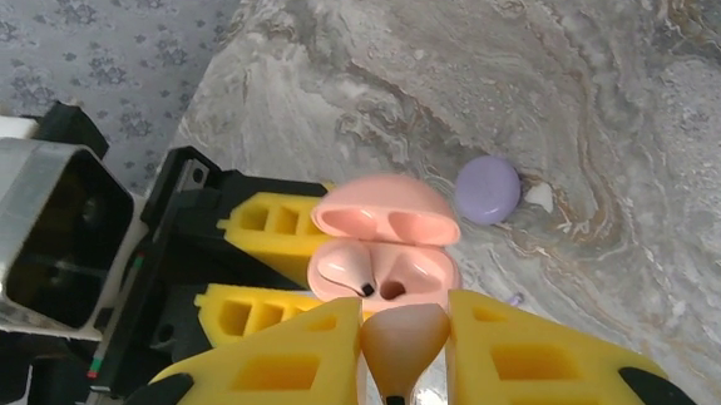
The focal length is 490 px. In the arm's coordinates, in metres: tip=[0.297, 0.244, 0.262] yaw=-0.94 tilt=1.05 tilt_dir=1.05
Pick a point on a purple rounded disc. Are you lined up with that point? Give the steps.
Purple rounded disc: at (488, 188)
Spot straight below the gripper: (405, 317)
Gap right in the picture ≈ -0.082 m, after correcting for the viewing angle (in raw pixels, the point is right of the landing spot)
Gap up in the picture ≈ 0.106 m
Picture right, in the arm's axes = (cos(yaw), sin(yaw)) = (cos(-0.94), sin(-0.94)) = (0.590, -0.808)
Picture up, in the arm's axes = (-sin(yaw), cos(yaw)) = (0.808, 0.590)
Move = gap right × picture right + gap up × picture up = -0.082 × (0.590, -0.808) + 0.106 × (0.808, 0.590) = (0.037, 0.129) m
Goal = tip + move = (0.297, 0.244) + (0.037, 0.129) = (0.334, 0.373) m
Distance to move = √(0.037² + 0.129²) = 0.134 m
Lined up (within 0.02 m)? 0.134 ≥ 0.02, so no
